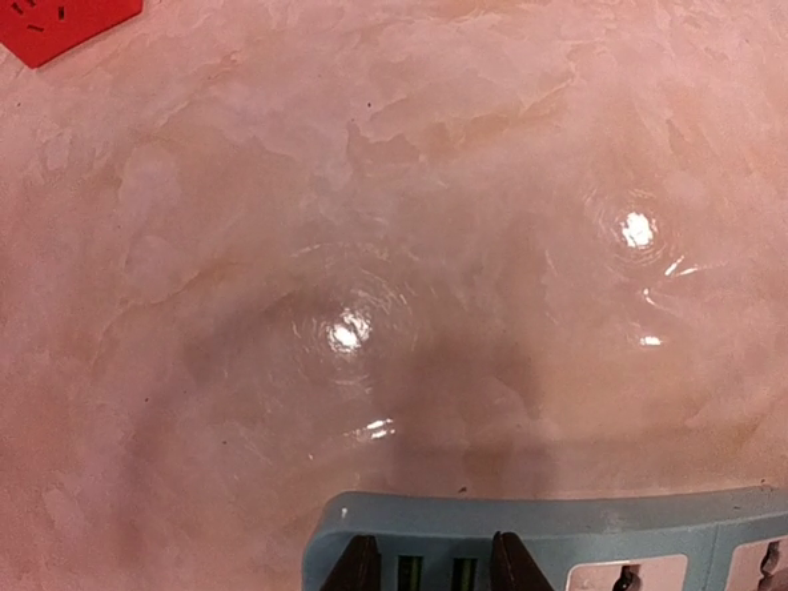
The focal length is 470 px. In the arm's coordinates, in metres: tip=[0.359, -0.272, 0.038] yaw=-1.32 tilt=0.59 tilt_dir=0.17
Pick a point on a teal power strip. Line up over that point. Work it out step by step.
Teal power strip: at (433, 542)
Spot straight below the gripper: (432, 551)
Gap right in the image ~ 0.000 m
Gap up in the image ~ 0.002 m
Image right, in the arm's axes = (cos(yaw), sin(yaw)) = (cos(-1.32), sin(-1.32)) = (0.248, -0.969)
Image up, in the arm's axes = (-sin(yaw), cos(yaw)) = (0.969, 0.248)
Move = gap right * image right + gap up * image up = 0.000 * (0.248, -0.969) + 0.002 * (0.969, 0.248) = (0.002, 0.000) m
Goal = tip + move = (0.359, -0.272) + (0.002, 0.000) = (0.361, -0.272) m
Length of the move = sqrt(0.002**2 + 0.000**2) = 0.002 m
Lined up before the move (within 0.02 m)? 0.002 < 0.02, so yes
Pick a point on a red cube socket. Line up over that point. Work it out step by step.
Red cube socket: at (72, 19)
Spot straight below the gripper: (432, 551)
Gap right in the image ~ -0.137 m
Gap up in the image ~ 0.175 m
Image right, in the arm's axes = (cos(yaw), sin(yaw)) = (cos(-1.32), sin(-1.32)) = (0.248, -0.969)
Image up, in the arm's axes = (-sin(yaw), cos(yaw)) = (0.969, 0.248)
Move = gap right * image right + gap up * image up = -0.137 * (0.248, -0.969) + 0.175 * (0.969, 0.248) = (0.136, 0.176) m
Goal = tip + move = (0.359, -0.272) + (0.136, 0.176) = (0.495, -0.096) m
Length of the move = sqrt(0.136**2 + 0.176**2) = 0.222 m
Lined up before the move (within 0.02 m)? 0.222 >= 0.02, so no
